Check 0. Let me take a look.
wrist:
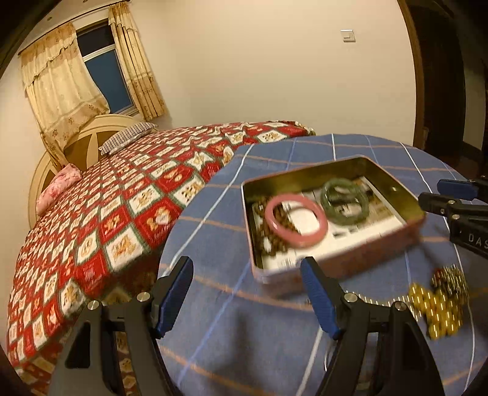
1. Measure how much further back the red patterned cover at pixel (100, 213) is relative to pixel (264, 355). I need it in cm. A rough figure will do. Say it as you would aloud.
Twenty-nine centimetres.
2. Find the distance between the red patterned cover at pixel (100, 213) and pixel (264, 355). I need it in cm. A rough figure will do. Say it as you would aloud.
Fifty-two centimetres.
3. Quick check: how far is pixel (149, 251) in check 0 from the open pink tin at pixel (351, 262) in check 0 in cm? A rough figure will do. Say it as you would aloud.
Thirty-two centimetres.
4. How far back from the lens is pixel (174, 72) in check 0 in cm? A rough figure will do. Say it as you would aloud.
One hundred eighty-five centimetres.
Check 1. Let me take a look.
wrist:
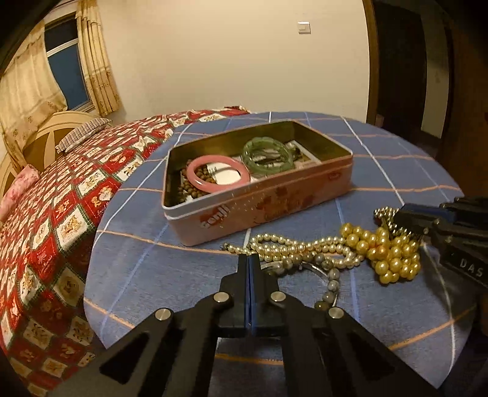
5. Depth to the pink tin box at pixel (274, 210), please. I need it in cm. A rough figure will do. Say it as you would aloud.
Eighteen centimetres.
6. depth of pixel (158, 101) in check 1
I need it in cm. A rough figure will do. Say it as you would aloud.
One hundred ninety centimetres.
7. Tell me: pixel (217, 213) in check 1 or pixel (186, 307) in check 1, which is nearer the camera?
Pixel (186, 307) in check 1.
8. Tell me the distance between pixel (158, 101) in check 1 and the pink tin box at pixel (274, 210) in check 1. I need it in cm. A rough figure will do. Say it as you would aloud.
Two hundred forty-eight centimetres.
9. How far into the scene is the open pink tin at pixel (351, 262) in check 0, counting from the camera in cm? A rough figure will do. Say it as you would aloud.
Fifteen centimetres.
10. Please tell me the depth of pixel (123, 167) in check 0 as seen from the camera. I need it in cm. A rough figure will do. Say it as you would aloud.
Eighty-one centimetres.
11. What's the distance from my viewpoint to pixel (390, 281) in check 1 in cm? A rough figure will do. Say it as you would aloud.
Eleven centimetres.
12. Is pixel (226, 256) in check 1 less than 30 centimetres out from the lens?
Yes.
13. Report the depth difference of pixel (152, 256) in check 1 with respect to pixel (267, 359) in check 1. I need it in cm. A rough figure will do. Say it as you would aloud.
Seven centimetres.
